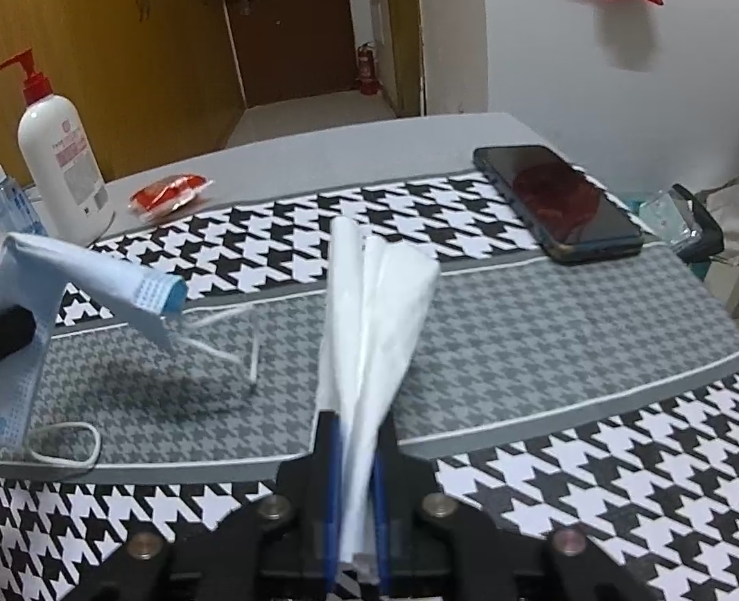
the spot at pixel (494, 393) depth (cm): 18
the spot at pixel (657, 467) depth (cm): 14
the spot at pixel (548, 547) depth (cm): 6
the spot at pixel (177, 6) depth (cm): 185
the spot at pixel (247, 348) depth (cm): 22
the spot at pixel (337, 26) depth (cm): 311
